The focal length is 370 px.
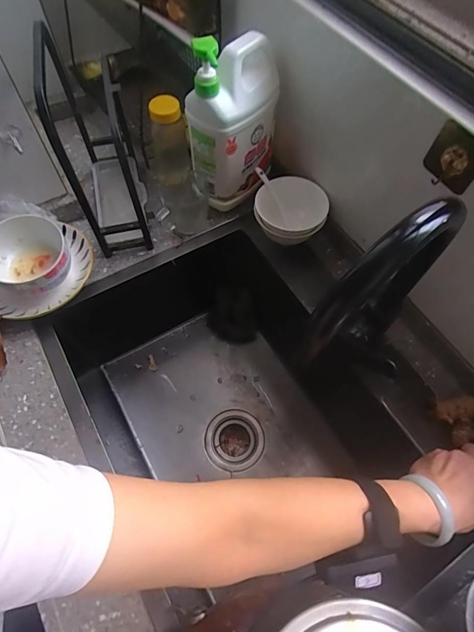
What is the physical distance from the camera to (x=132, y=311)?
678 millimetres

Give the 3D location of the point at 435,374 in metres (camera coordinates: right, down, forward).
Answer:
(0.291, 0.086, 0.540)

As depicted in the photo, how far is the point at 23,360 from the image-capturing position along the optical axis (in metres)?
0.533

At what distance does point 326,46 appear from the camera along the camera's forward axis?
53.6 cm

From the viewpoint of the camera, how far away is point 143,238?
0.613 meters

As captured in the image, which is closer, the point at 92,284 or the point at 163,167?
the point at 92,284

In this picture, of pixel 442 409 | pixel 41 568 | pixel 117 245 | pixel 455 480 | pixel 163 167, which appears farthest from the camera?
pixel 163 167

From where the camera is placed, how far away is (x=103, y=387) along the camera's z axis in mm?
727

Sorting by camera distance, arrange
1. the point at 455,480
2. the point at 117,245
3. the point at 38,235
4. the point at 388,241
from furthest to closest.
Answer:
the point at 117,245, the point at 38,235, the point at 455,480, the point at 388,241

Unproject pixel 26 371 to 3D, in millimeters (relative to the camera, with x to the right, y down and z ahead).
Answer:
(-299, 79, 525)

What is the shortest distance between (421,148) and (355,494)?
395mm

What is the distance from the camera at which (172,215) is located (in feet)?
2.027

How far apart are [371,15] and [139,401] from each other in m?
0.688

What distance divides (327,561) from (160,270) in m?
0.470

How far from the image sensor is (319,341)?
0.919 ft

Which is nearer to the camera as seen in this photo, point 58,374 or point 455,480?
point 455,480

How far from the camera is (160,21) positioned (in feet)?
1.774

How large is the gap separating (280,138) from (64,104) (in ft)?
1.505

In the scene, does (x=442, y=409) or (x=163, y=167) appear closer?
(x=442, y=409)

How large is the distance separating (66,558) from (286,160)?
64.5 cm

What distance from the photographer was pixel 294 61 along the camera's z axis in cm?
54.2

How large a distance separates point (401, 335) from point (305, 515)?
1.195 ft

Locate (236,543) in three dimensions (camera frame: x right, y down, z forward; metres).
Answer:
(-0.001, 0.160, 0.258)
